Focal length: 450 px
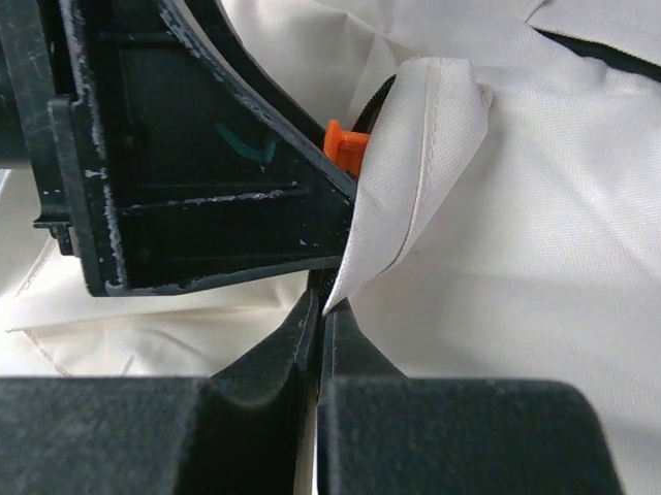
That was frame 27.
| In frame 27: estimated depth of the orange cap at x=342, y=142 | 146 mm. |
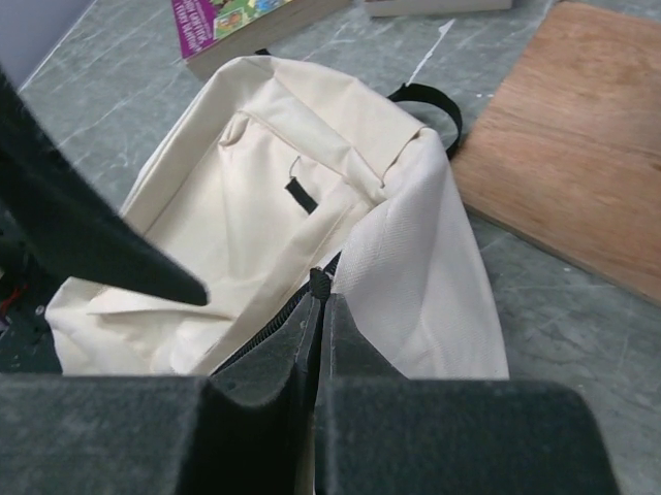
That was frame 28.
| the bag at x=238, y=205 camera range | 345 mm. |
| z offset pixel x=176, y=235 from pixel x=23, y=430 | 339 mm. |
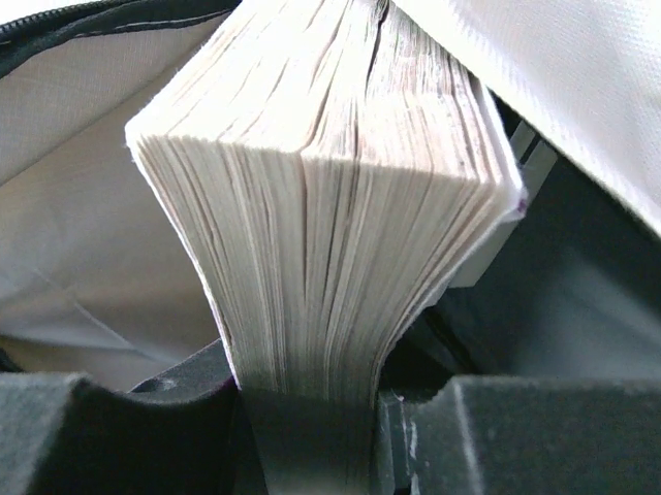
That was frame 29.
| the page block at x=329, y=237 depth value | 63 mm. |
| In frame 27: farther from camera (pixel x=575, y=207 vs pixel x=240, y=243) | Pixel x=575, y=207. |
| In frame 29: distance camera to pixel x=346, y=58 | 77 mm. |
